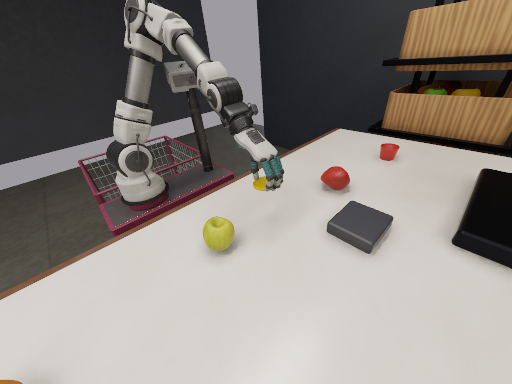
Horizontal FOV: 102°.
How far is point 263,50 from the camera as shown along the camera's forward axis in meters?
2.896

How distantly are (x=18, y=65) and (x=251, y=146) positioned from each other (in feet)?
18.082

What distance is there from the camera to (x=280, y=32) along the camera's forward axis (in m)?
2.600

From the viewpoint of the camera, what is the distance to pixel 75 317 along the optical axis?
43.1 cm

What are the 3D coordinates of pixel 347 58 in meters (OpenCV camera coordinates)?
(0.966, -1.409, 2.179)

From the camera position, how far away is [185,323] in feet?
1.323

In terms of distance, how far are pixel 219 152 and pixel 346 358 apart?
3.372m

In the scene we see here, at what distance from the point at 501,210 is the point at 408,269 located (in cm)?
31.3

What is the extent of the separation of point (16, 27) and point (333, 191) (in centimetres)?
569.0

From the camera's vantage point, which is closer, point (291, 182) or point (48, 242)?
point (291, 182)

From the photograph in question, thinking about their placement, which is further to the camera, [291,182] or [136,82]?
[291,182]

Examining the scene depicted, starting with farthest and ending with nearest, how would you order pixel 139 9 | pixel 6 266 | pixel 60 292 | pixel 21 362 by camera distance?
pixel 6 266
pixel 139 9
pixel 60 292
pixel 21 362

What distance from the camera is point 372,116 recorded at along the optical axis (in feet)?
7.345

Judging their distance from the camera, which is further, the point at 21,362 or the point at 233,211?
the point at 233,211

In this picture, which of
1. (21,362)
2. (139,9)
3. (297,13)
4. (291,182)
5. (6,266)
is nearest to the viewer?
(21,362)

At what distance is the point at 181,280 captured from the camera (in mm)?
484

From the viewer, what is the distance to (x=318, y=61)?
2410 millimetres

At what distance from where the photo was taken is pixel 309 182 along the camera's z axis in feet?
2.624

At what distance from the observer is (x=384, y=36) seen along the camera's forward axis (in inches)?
74.26

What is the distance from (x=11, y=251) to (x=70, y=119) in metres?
3.493

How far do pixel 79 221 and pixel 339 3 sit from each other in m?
3.449

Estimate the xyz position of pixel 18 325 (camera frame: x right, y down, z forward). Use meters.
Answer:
(-0.490, 0.275, 0.426)

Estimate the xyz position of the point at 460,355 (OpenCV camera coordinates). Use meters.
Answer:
(0.326, 0.261, 0.330)
